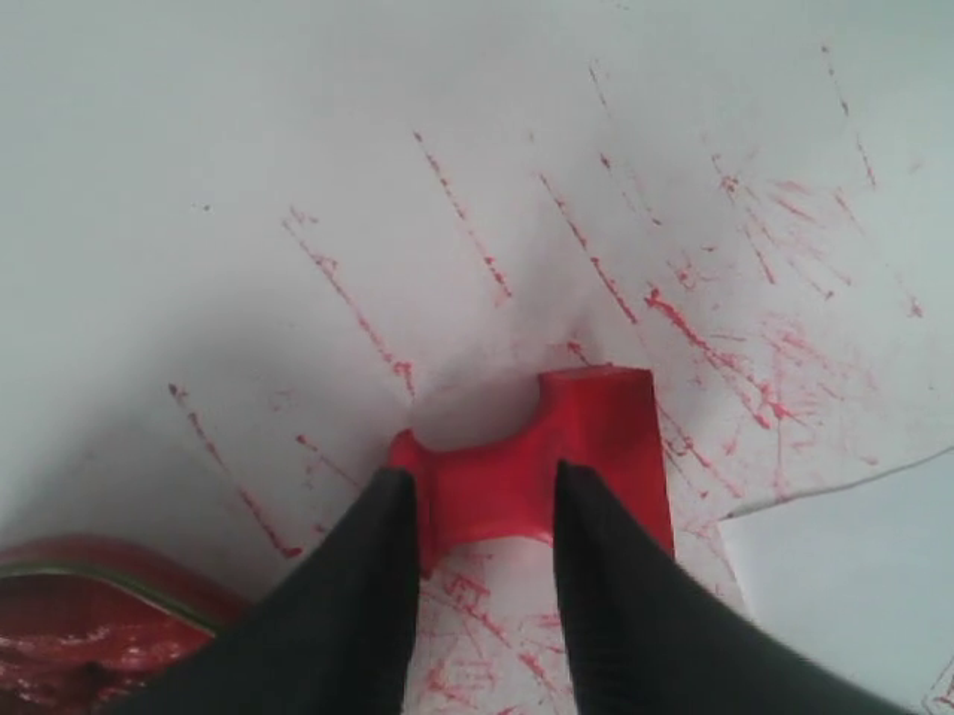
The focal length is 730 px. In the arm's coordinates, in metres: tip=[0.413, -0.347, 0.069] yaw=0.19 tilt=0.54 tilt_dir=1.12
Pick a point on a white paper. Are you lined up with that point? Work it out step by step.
White paper: pixel (845, 572)
Where the gripper would land: (441, 495)
Offset right in the picture ≈ 0.110 m
Offset up in the picture ≈ -0.027 m
Picture right, in the arm's axes = (cos(yaw), sin(yaw)) = (cos(0.19), sin(0.19)) = (0.982, 0.189)
Picture up, in the arm's axes = (-sin(yaw), cos(yaw)) = (-0.189, 0.982)
Move = offset right * picture right + offset up * picture up = 0.110 * (0.982, 0.189) + (-0.027) * (-0.189, 0.982) = (0.113, -0.006) m
Target = tip + move = (0.413, -0.347) + (0.113, -0.006) = (0.526, -0.353) m
Distance to move = sqrt(0.113^2 + (-0.006)^2) = 0.113 m
Lined up (within 0.02 m)? 0.113 >= 0.02, so no
